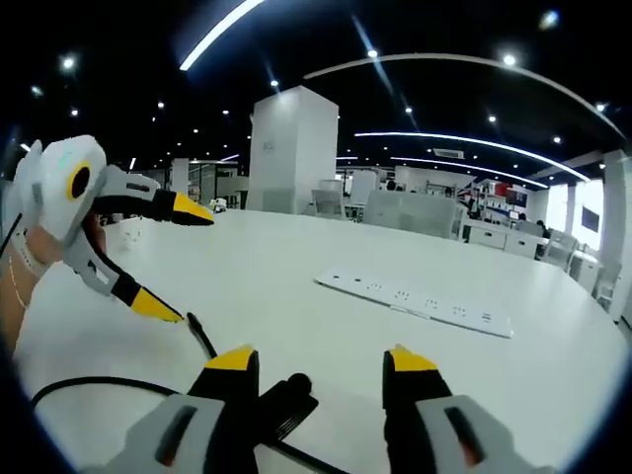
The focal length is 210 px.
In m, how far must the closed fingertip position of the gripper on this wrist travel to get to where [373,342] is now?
0.080

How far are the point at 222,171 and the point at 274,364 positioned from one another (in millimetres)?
6944

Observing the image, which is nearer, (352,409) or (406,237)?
(352,409)

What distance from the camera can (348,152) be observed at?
5.302 meters

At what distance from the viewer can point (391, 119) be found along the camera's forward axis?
3.798 m

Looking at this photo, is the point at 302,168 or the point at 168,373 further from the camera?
the point at 302,168

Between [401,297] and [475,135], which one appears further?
[475,135]

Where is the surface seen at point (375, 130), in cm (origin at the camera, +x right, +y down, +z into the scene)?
(141.9, -301.6, 441.5)

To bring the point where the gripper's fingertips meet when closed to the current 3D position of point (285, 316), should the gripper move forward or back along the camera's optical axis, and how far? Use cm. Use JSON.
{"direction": "forward", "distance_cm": 9.8}

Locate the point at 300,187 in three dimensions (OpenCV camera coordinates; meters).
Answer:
(-0.253, -0.910, 2.822)

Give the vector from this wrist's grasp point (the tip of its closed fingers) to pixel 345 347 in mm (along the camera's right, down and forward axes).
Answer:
(14, 34, 53)

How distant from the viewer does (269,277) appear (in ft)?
1.067

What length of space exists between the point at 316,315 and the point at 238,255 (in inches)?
10.56

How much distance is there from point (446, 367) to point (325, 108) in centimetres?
365.3

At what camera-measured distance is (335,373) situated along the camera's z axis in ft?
0.484

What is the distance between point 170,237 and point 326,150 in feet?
10.056

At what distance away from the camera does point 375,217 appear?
3.221 feet

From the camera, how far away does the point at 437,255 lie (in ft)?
1.608

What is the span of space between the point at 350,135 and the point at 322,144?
2.518 meters

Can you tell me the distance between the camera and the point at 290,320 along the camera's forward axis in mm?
220

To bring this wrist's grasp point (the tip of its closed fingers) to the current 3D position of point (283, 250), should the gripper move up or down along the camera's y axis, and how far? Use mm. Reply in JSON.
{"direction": "up", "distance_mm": 59}

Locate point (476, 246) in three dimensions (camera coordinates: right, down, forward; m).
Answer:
(0.608, -0.021, 0.634)

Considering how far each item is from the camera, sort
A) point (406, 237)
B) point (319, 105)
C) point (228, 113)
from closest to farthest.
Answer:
1. point (406, 237)
2. point (319, 105)
3. point (228, 113)

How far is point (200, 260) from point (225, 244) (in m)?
0.134

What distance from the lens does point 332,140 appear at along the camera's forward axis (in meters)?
3.182

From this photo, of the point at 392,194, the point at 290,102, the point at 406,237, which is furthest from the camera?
the point at 290,102

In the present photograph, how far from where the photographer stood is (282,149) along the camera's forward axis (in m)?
2.709
